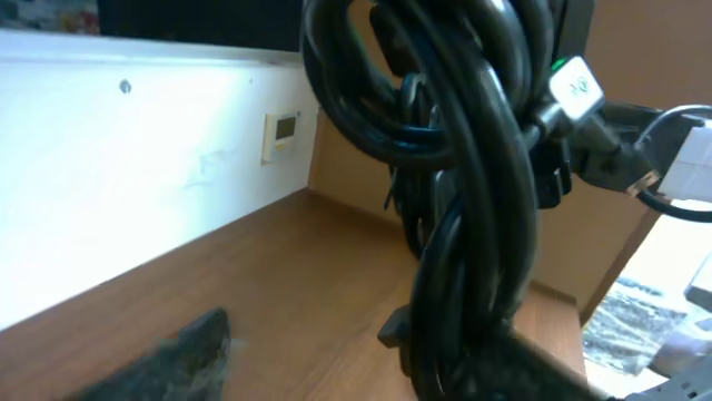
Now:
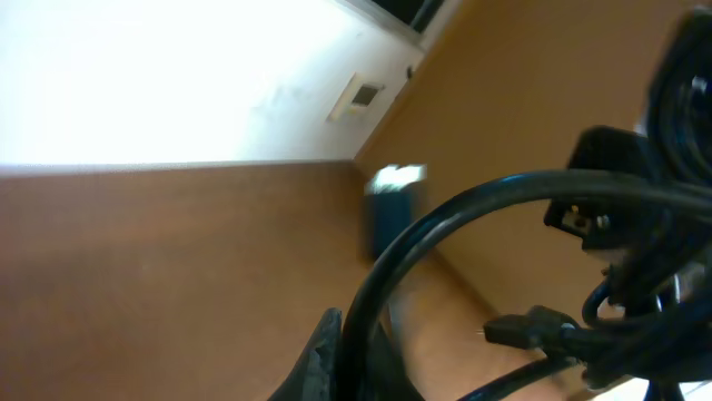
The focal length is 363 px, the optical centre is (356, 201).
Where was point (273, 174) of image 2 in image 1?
[233, 233]
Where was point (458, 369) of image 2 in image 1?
hidden
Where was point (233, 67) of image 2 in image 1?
[147, 159]
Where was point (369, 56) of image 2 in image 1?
[271, 93]
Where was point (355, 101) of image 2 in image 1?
[279, 137]
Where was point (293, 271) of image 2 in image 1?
[279, 310]
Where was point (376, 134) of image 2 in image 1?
[316, 155]
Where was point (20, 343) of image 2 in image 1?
out of view
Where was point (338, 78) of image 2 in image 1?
[252, 124]
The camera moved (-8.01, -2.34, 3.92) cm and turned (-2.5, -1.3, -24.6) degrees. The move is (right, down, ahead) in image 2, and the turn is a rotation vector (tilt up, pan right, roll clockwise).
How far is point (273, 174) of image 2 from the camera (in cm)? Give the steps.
In image 1: (233, 233)
Lens distortion: small
With the camera's turn undone = (233, 233) rotated by (2.5, 1.3, 24.6) degrees = (243, 165)
Disparity in x = 243 - 273 = -30 px
Pixels from centre = 243 - 356 = -113 px
Depth = (focal length * move right - pixels from centre * move ahead) / disparity = (363 * (-8.01) - (-113) * 3.92) / (-30) = (-2907.63 - (-442.96)) / (-30) = -2464.67 / (-30) = 82.2 cm
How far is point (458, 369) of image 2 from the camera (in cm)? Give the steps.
In image 1: hidden, so can't triangulate
Depth ≈ 67.0 cm
